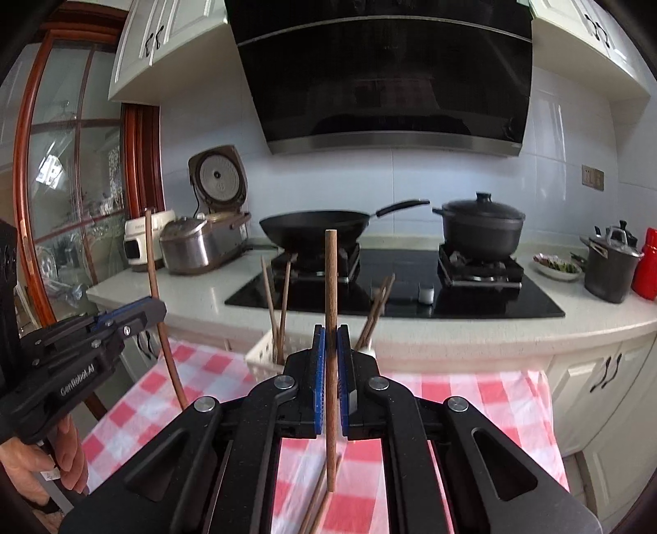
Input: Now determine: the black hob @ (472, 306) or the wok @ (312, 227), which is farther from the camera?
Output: the wok
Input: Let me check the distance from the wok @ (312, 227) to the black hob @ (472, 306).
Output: 393 millimeters
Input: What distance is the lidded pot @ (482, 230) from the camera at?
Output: 504 millimeters
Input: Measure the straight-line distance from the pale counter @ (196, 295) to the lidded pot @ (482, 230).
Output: 737 millimeters
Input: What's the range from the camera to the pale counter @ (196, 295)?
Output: 615 millimeters
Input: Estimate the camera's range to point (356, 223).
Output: 599 millimeters
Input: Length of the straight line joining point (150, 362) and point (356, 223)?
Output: 839 millimeters
